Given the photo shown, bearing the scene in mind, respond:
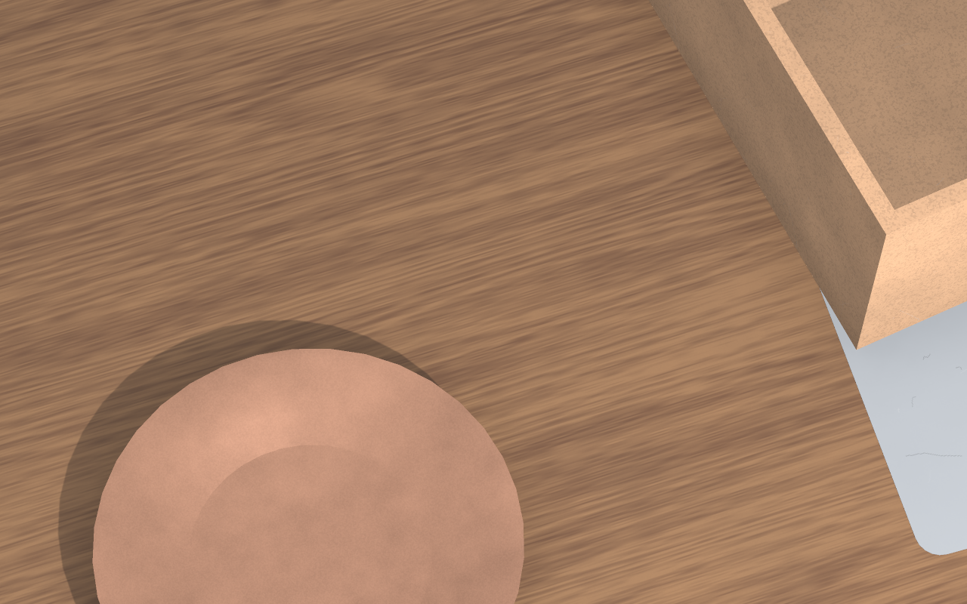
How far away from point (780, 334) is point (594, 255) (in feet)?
0.329

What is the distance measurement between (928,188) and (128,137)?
0.402 metres

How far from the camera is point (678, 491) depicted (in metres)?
1.479

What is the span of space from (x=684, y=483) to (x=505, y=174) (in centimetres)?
18.9

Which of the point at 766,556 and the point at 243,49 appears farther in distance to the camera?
the point at 243,49

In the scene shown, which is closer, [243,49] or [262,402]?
[262,402]

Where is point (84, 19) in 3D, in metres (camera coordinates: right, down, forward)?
(-0.205, -0.145, 1.596)

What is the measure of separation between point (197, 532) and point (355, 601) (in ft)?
0.271

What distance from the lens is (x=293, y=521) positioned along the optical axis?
146.7cm

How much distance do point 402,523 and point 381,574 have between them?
1.07 inches

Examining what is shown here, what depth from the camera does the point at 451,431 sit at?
58.03 inches

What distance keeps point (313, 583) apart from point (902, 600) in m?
0.276

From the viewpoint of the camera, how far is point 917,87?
157.7cm

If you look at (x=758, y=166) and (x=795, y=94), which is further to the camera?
(x=758, y=166)

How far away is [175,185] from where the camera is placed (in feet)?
5.093

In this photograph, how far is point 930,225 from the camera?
142.0 centimetres

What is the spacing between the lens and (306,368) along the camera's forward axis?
1.487m

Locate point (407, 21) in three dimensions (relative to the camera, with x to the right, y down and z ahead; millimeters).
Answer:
(-39, -144, 1596)

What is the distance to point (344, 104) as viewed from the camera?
1.574 m

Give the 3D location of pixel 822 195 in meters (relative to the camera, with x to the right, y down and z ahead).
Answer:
(0.160, -0.050, 1.468)

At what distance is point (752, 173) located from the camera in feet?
5.101
